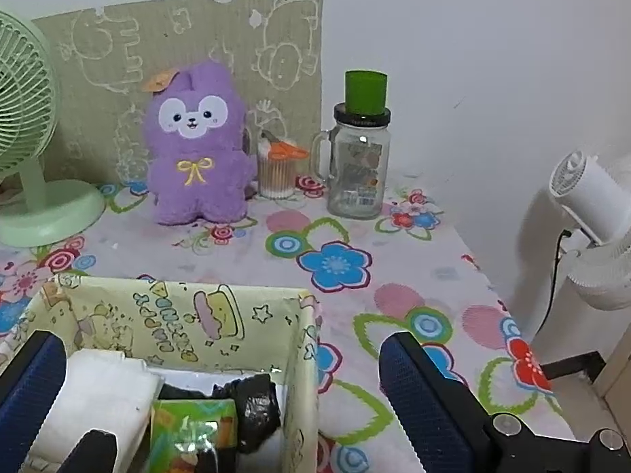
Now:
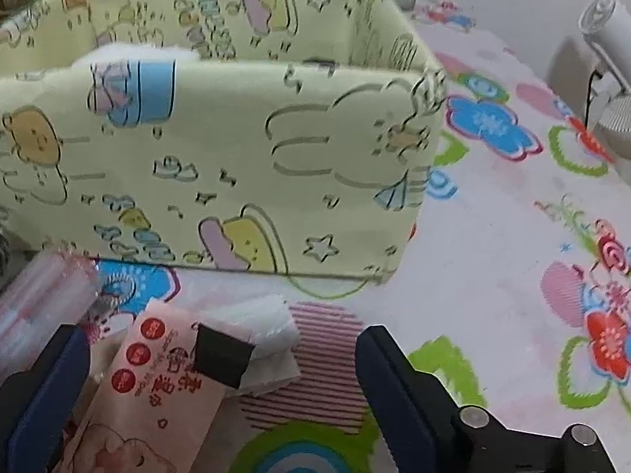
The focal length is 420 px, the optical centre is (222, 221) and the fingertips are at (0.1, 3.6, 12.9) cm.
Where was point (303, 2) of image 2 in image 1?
[249, 317]
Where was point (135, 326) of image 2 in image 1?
out of view
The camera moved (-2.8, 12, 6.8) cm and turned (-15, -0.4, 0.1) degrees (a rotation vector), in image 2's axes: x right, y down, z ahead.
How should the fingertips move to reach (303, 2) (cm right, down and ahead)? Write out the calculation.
Same point in image 1: (249, 317)
Lens distortion: too large to triangulate
Estimated depth ≈ 21.9 cm
Right of the camera ≈ 4.8 cm
Down from the camera ≈ -12.9 cm
From the fingertips = (right, down, depth) - fingertips = (4.8, -12.9, 21.9) - (0.1, 3.6, 12.9) = (4.7, -16.5, 9.0) cm
Between the fingers? no
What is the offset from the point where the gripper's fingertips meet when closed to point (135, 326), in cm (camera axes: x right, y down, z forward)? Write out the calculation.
Same point in image 1: out of view, so can't triangulate
Estimated depth ≈ 14.1 cm
Right of the camera ≈ -3.0 cm
Down from the camera ≈ 3.7 cm
From the fingertips = (right, down, depth) - fingertips = (-3.0, 3.7, 14.1) - (0.1, 3.6, 12.9) = (-3.1, 0.1, 1.2) cm
Between the fingers? maybe
